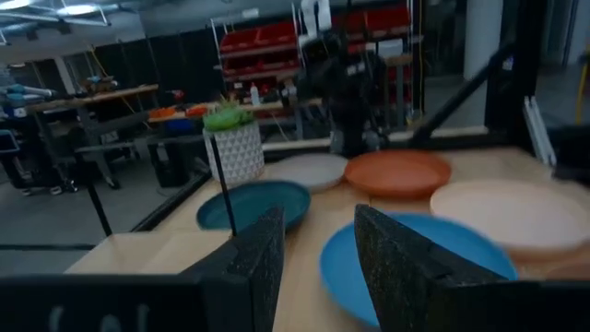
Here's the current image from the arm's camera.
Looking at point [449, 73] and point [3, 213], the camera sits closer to point [3, 213].
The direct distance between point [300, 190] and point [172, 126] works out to 2786 mm.
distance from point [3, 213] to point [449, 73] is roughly 5535 mm
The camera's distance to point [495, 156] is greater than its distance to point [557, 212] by 235 mm.
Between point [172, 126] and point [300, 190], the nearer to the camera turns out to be point [300, 190].
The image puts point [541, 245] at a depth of 356 mm.
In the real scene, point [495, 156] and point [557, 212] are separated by 261 mm, point to point.
